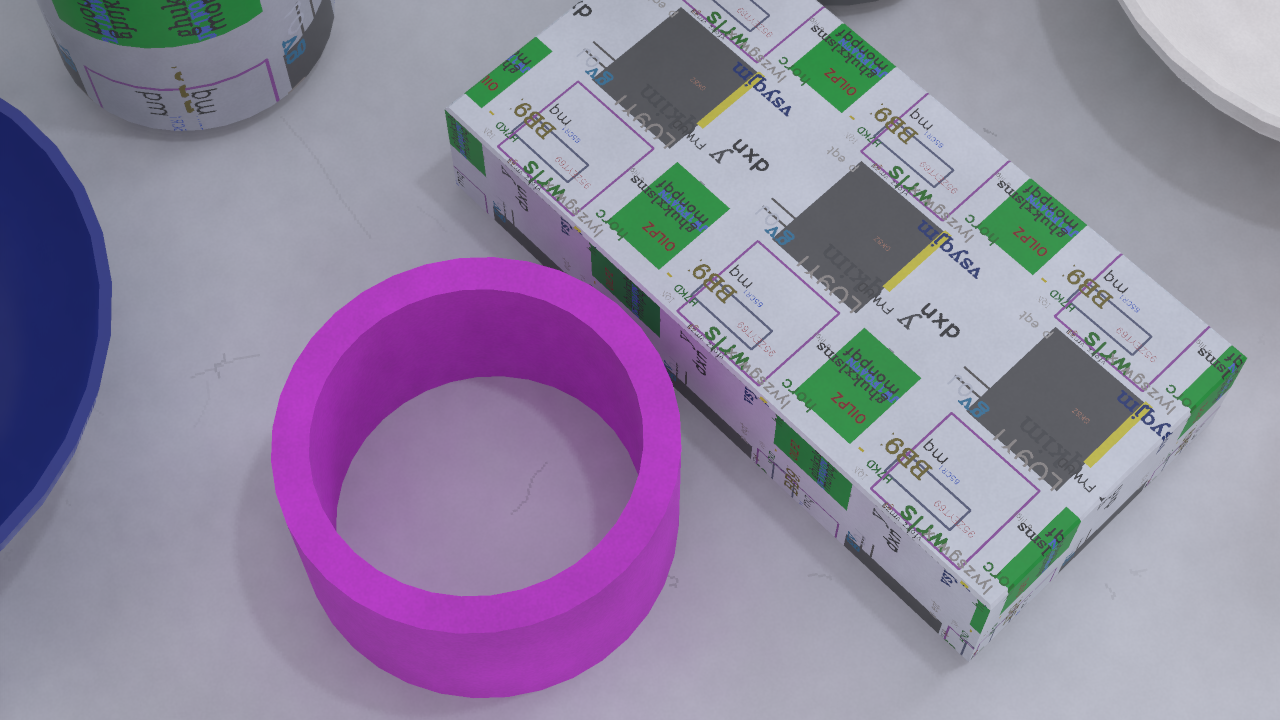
How far does the box seen at (x=847, y=287) lie from the point of view of this shot, in cm? No need to be exact.

53cm

Give the depth of the point at (x=683, y=38) relative to the camera. I need it in cm. No need to be exact.

56cm

The point at (x=1000, y=591) is less than 21cm from camera, true?

no

